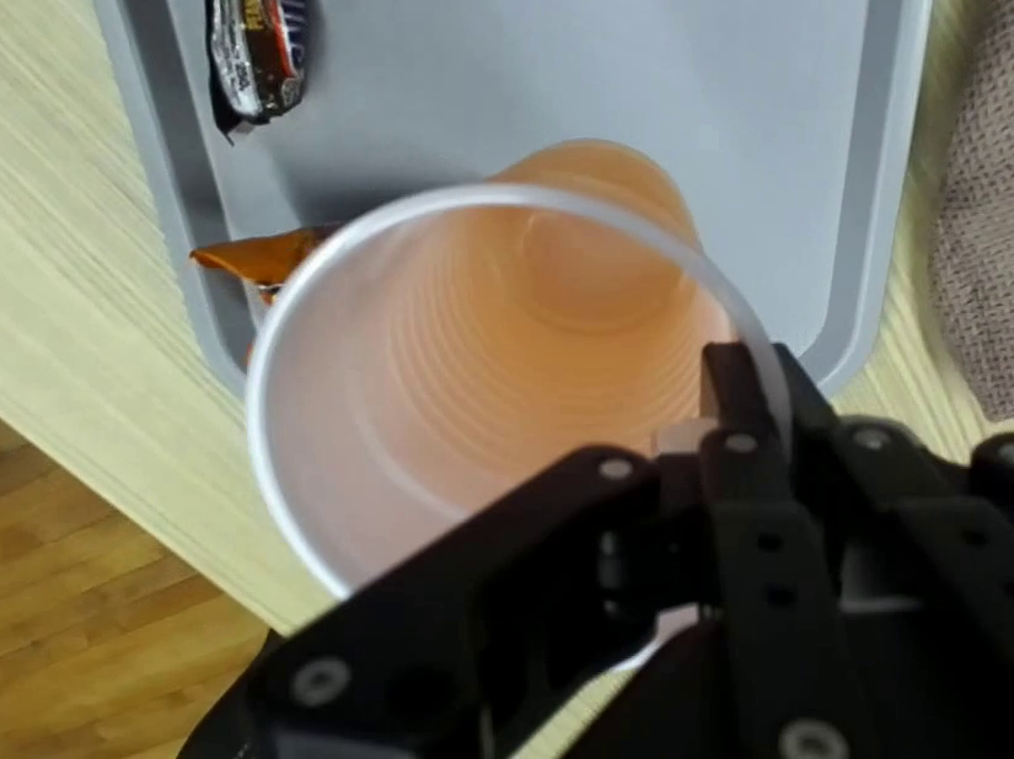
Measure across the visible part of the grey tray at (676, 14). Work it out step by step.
Real span ≈ 30.5 cm
Opposite edges: (135, 133), (910, 133)
Apparent span = 910 - 135 = 775 px
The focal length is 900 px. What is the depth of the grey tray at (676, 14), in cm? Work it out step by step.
Depth = focal length * real span / apparent span = 900 * 30.5 / 775 = 35.4 cm
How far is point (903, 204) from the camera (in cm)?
38.6
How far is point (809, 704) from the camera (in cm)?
7.3
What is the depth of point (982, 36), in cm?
32.6
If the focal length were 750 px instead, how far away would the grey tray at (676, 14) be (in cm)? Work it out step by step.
Depth = focal length * real span / apparent span = 750 * 30.5 / 775 = 29.5 cm
